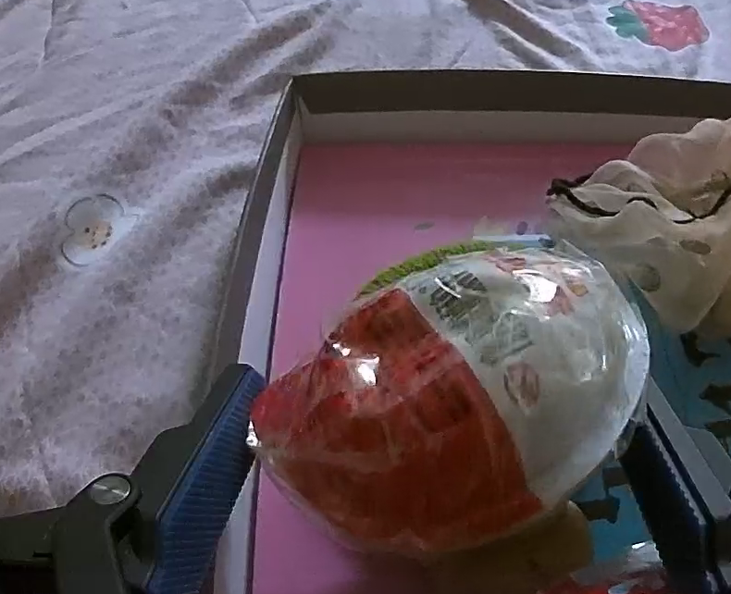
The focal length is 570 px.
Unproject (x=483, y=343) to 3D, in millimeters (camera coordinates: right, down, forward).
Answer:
(17, 7, 82)

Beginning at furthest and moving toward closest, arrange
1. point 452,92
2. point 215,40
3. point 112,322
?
point 215,40 > point 452,92 > point 112,322

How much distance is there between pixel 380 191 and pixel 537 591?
0.140 m

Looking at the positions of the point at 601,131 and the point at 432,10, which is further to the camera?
the point at 432,10

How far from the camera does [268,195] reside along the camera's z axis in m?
0.174

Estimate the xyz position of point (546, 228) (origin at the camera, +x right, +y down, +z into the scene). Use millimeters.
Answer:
(60, -22, 184)

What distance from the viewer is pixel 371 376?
0.277 ft

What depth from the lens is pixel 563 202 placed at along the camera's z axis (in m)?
0.162

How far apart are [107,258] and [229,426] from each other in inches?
4.36

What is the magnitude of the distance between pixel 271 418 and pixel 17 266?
5.66 inches

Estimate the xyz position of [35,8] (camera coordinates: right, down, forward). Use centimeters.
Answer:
(-22.8, -17.9, 30.0)

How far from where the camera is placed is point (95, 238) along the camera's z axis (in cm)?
18.8

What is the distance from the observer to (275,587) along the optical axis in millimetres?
124

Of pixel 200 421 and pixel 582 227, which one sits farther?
pixel 582 227

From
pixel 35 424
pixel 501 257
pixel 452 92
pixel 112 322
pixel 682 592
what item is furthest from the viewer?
pixel 452 92

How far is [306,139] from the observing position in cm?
21.1

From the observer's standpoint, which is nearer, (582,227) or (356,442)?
(356,442)

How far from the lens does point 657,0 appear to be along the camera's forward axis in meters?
0.282

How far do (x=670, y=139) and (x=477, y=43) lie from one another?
0.128 metres

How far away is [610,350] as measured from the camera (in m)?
0.088

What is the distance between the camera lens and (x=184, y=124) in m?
0.221

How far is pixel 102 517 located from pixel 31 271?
0.457ft
